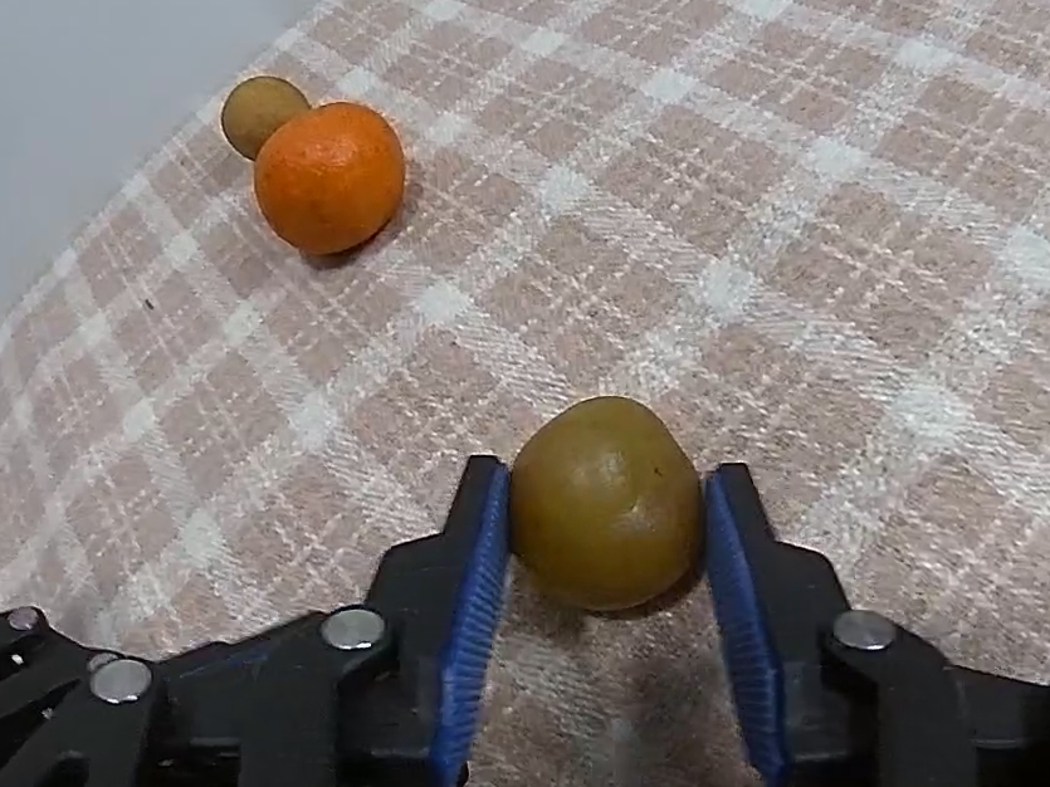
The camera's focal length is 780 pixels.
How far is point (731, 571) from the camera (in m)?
0.095
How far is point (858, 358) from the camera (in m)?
0.133
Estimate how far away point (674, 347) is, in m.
0.146
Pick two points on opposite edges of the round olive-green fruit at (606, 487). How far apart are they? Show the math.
Actual size: about 3.4 cm
Edges: (606, 396), (606, 614)
Size in pixels = 614 - 396 = 218 px
